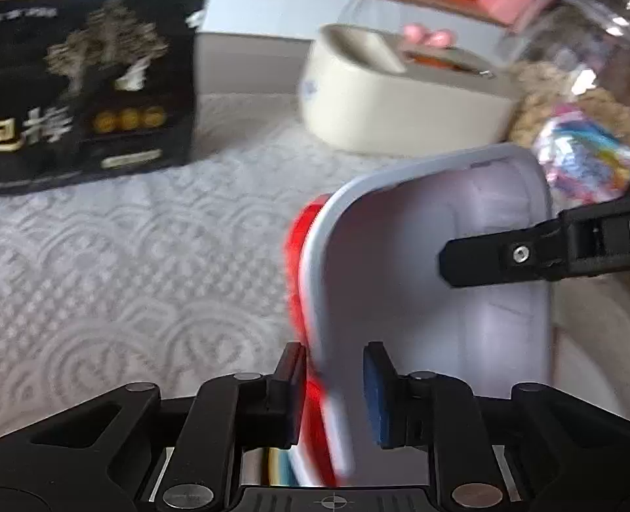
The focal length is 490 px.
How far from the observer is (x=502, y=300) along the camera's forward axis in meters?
0.201

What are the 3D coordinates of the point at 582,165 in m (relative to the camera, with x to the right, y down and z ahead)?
(0.303, -0.101, 0.491)

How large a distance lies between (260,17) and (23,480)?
1.736 metres

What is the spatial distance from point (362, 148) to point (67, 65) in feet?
1.000

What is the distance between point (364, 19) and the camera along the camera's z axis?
65.87 inches

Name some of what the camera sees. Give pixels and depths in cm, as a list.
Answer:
- plates (436,262): 19.7 cm

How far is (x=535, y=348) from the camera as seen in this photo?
19.4cm

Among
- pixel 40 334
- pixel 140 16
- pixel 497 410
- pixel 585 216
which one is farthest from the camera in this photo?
pixel 140 16

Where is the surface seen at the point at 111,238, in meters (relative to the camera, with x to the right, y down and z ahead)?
(-0.155, -0.012, 0.352)

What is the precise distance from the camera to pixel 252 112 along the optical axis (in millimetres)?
516

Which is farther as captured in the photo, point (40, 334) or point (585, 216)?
point (40, 334)

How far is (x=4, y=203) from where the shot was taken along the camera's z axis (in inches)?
13.43

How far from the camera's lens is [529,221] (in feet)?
0.634

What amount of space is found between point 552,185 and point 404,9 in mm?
1442

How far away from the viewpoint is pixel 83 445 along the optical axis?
0.253 feet

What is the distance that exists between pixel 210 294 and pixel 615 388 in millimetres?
362

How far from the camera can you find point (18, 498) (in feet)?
0.178

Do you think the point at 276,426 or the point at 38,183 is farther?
the point at 38,183
